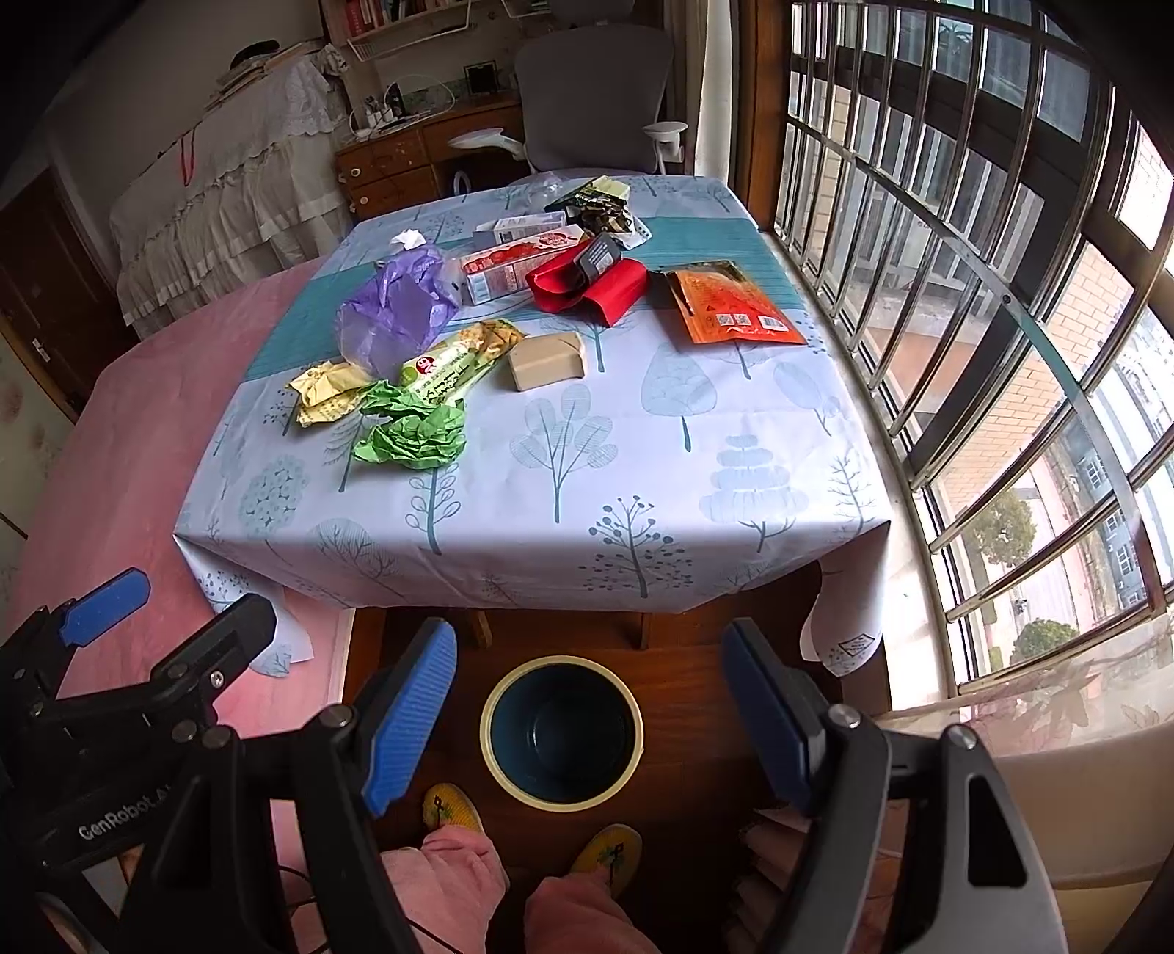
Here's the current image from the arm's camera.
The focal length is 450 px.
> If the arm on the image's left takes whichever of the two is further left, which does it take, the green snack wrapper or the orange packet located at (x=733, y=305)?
the green snack wrapper
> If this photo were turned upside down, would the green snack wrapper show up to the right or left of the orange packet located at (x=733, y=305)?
right
